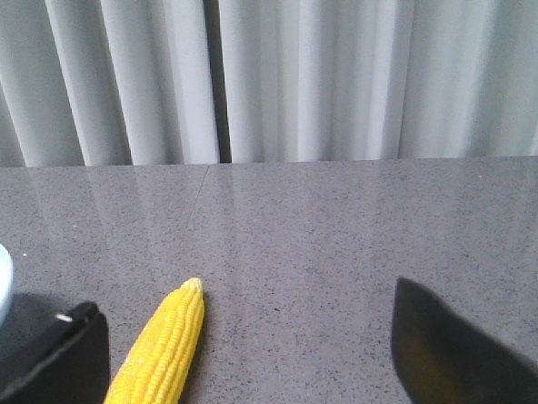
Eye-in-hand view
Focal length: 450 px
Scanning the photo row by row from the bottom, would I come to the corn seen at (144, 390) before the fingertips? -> Yes.
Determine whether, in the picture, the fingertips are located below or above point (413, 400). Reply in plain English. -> In the picture, the fingertips are above point (413, 400).
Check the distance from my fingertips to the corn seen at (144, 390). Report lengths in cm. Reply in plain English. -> 23.5 centimeters, roughly.
